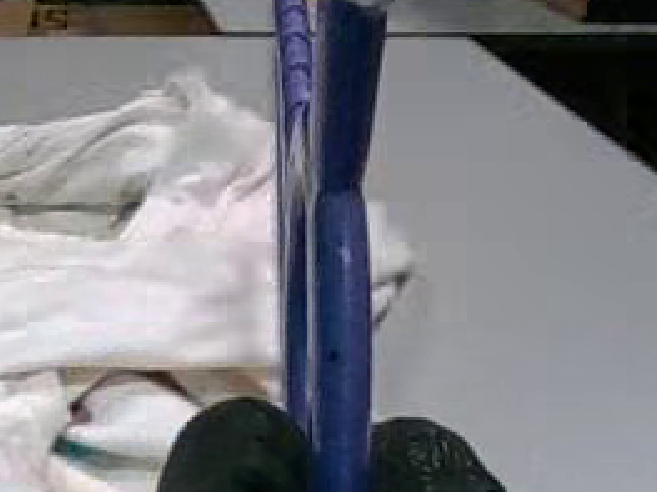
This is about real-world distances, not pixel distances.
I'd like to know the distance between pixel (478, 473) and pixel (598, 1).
0.970 metres
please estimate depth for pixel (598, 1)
0.992 metres
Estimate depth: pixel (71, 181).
0.497 metres
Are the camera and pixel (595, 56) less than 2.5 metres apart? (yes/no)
yes
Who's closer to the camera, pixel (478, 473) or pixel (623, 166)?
pixel (478, 473)
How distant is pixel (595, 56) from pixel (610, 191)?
0.472 metres
